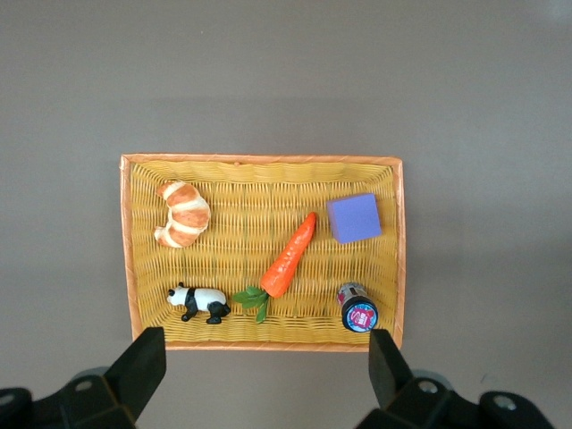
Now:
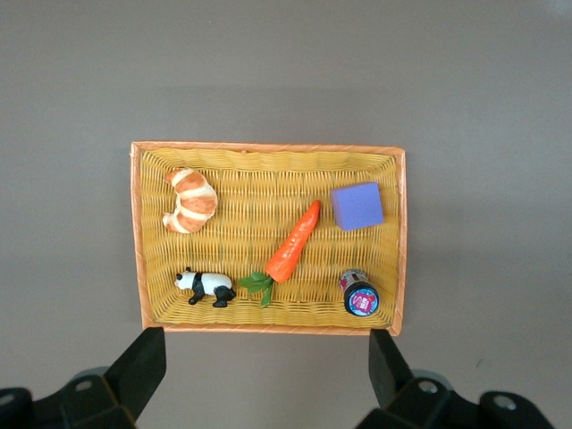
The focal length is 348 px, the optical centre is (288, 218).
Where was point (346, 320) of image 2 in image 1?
[344, 336]
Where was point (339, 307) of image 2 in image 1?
[337, 322]
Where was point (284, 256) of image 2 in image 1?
[280, 270]
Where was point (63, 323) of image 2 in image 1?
[51, 341]
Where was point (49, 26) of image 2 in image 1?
[38, 38]
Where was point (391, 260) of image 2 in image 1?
[389, 273]
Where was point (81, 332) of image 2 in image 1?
[71, 350]
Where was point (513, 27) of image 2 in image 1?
[509, 34]
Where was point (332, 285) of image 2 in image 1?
[330, 299]
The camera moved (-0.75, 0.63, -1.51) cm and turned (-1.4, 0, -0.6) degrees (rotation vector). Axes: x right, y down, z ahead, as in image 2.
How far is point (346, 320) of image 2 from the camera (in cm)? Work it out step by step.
Same point in image 1: (344, 336)
Lens distortion: small
With the camera's turn undone = (344, 336) rotated by (1.4, 0, 0.6) degrees = (342, 327)
Shift in y = 327 − 320 = 7 px, too small to triangulate
Estimated depth ≈ 54.1 cm
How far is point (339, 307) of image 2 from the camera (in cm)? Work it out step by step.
Same point in image 1: (337, 322)
Lens distortion: small
With the camera's turn undone = (337, 322) rotated by (1.4, 0, 0.6) degrees = (336, 313)
Shift in y = 313 − 307 = 6 px, too small to triangulate
Estimated depth ≈ 56.6 cm
